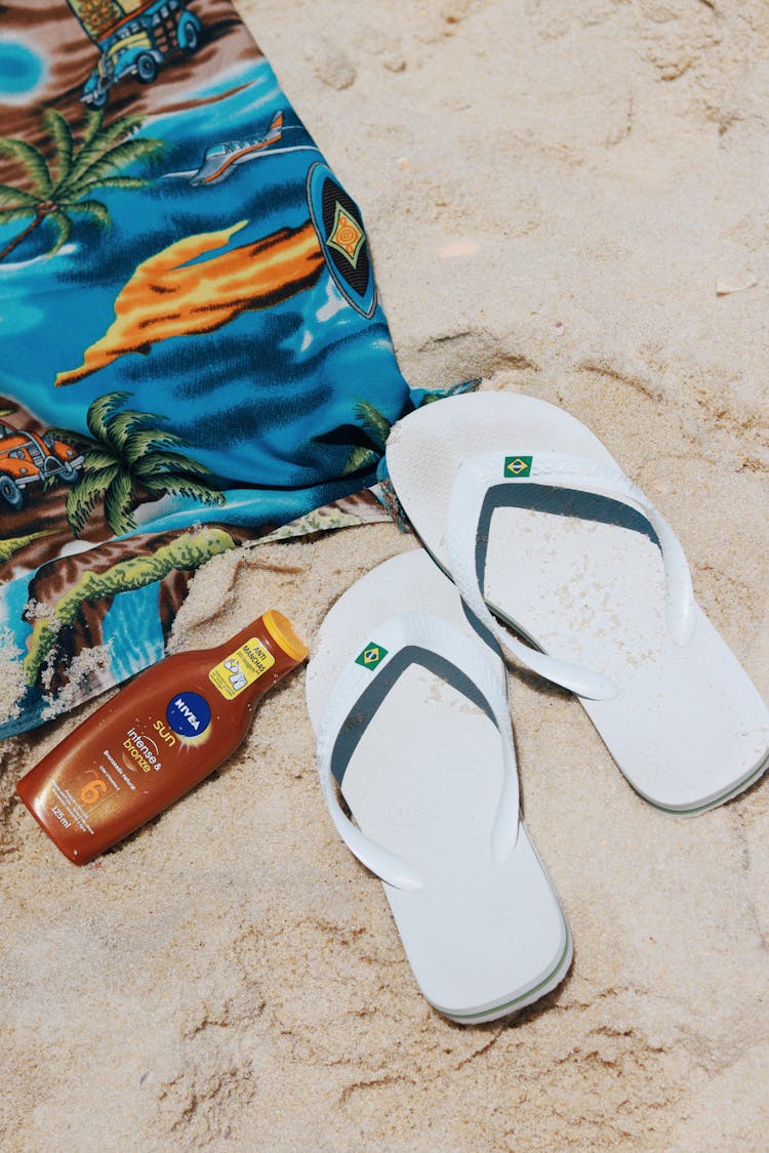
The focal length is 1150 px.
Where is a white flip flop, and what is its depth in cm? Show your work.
Location: (435, 791)
Endpoints: (369, 573), (500, 1016)
Apparent size = √((500 − 369)² + (1016 − 573)²) = 462 px
Actual size ≈ 24.6 cm
Distance from the camera = focal length × actual size ÷ apparent size = 1150 × 24.6 ÷ 462 = 61.2 cm
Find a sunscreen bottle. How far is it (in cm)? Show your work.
Location: (157, 738)
Endpoints: (44, 828), (293, 629)
Apparent size = √((293 − 44)² + (828 − 629)²) = 319 px
Actual size ≈ 17.1 cm
Distance from the camera = focal length × actual size ÷ apparent size = 1150 × 17.1 ÷ 319 = 61.6 cm
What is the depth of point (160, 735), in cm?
61.9
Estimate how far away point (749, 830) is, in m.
0.599
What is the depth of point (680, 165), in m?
0.702
